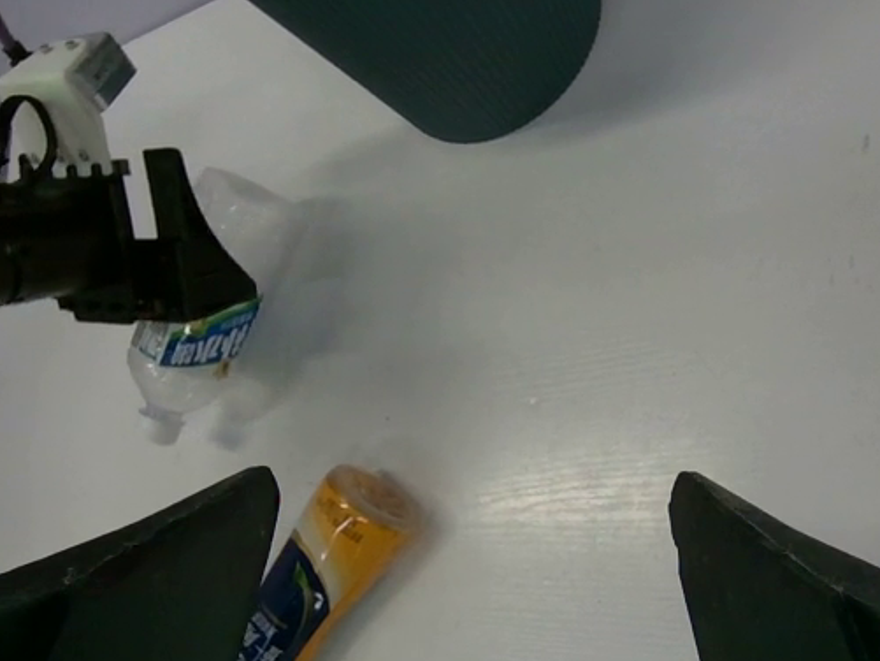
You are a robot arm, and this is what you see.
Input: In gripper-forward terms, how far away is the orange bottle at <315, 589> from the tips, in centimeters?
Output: 9.6 cm.
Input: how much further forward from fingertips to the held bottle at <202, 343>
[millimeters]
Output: About 249 mm.
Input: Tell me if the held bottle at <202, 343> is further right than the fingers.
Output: no
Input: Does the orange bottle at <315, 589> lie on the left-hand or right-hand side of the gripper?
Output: left
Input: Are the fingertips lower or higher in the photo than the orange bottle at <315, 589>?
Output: Higher.
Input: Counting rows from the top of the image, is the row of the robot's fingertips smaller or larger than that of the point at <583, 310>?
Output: Larger.
